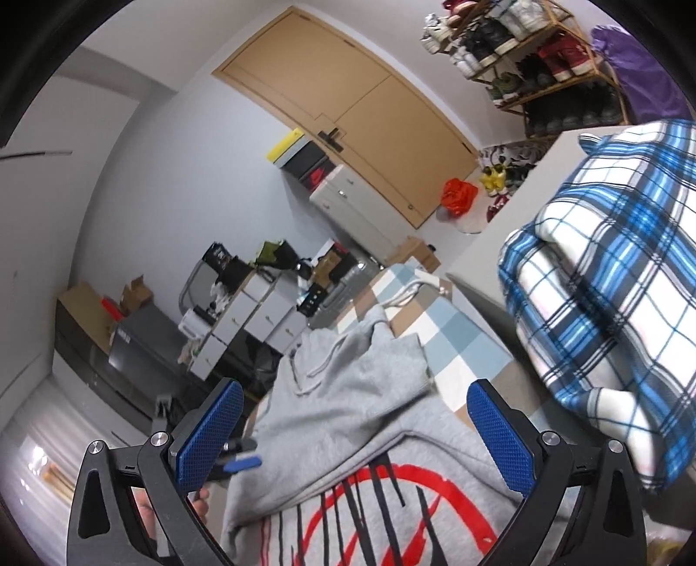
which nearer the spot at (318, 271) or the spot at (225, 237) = spot at (318, 271)
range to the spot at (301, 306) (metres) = 1.3
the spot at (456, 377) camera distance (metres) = 0.3
